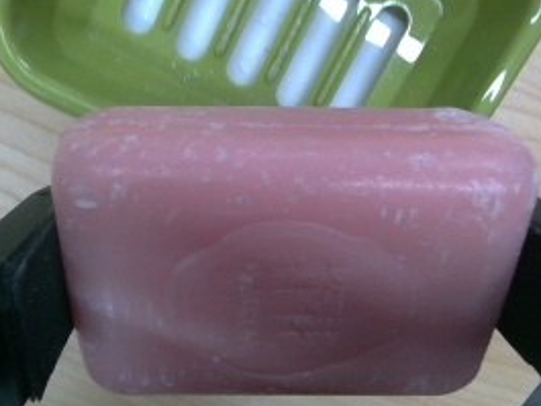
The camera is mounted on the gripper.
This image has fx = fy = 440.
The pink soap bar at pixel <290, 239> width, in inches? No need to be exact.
2
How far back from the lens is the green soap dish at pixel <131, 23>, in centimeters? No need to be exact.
14
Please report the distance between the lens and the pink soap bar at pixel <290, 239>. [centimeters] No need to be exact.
7
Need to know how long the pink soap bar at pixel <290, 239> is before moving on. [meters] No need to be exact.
0.07
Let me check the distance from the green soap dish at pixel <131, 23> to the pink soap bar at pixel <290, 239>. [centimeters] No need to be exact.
10
